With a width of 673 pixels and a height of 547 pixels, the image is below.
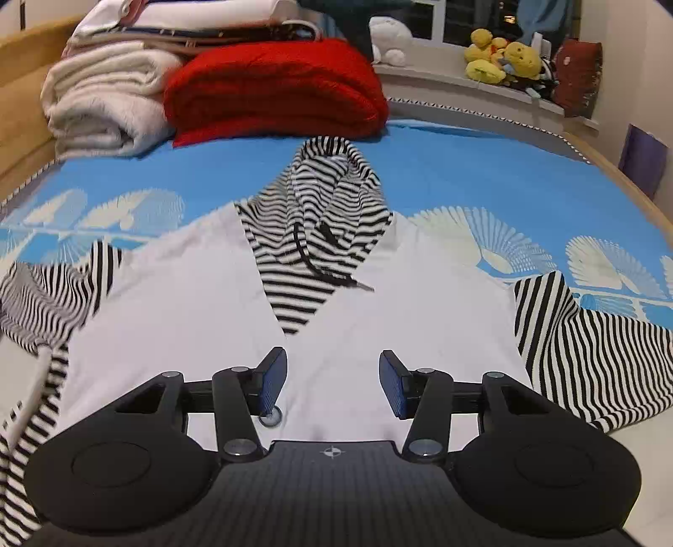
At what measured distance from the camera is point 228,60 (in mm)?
531

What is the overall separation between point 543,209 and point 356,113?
0.434 meters

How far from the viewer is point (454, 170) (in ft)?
1.722

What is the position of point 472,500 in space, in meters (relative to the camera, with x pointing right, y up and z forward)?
(0.023, -0.037, 0.042)

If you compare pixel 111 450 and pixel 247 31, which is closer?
pixel 111 450

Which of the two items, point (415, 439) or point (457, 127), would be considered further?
point (457, 127)

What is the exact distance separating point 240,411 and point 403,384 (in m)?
0.052

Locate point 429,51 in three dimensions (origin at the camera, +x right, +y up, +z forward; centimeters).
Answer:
(33.7, 88.8, 89.6)

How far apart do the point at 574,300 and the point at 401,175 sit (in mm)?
353

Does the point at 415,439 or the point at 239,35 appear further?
the point at 239,35

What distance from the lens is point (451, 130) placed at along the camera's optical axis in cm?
66.2

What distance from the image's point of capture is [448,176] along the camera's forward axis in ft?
1.676

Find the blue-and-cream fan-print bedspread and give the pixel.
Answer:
[462, 168]

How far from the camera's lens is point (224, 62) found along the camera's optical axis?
0.531 metres

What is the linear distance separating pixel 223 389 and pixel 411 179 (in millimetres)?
503

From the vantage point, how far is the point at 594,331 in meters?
0.270

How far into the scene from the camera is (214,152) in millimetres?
700

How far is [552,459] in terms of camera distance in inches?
1.82
